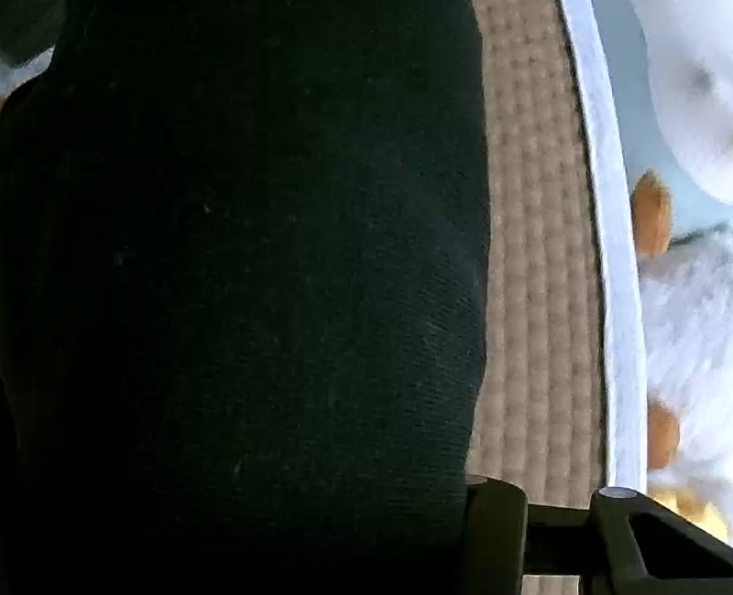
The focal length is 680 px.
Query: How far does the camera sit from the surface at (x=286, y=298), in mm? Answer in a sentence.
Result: In this image, the depth of the surface at (x=286, y=298) is roughly 80 mm.
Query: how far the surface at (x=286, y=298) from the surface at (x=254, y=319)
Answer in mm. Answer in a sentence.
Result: The surface at (x=286, y=298) and the surface at (x=254, y=319) sit about 4 mm from each other.
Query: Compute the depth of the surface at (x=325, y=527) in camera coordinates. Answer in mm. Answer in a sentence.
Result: The surface at (x=325, y=527) appears at a camera distance of 75 mm.
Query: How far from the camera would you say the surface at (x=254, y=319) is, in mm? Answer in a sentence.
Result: The surface at (x=254, y=319) sits 79 mm from the camera.
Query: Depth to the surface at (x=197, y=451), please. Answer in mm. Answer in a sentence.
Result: From the look of it, the surface at (x=197, y=451) is 73 mm from the camera.
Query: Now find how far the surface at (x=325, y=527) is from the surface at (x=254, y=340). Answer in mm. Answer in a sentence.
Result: From the surface at (x=254, y=340) to the surface at (x=325, y=527) it is 23 mm.
